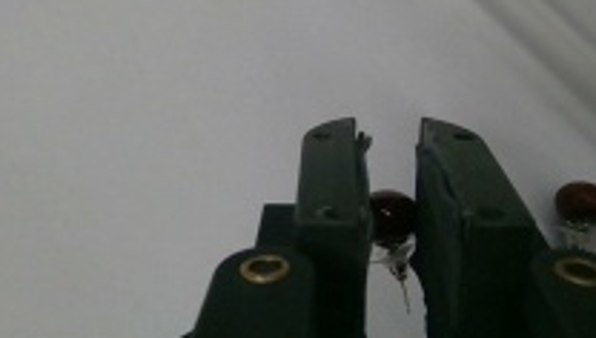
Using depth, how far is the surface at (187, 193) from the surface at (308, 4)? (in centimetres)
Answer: 5.7 centimetres
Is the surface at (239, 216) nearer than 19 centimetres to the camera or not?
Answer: yes
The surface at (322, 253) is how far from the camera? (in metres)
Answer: 0.077 metres
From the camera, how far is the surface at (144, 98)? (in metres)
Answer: 0.162 metres
